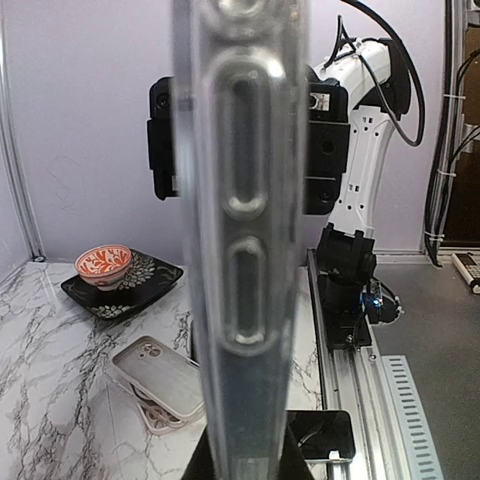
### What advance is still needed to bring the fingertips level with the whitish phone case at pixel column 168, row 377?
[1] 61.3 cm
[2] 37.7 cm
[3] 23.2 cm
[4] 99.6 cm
3

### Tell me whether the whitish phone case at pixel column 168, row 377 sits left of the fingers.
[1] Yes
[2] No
1

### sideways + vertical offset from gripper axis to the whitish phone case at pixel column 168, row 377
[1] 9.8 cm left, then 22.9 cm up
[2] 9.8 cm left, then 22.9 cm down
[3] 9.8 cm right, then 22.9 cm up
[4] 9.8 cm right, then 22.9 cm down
2

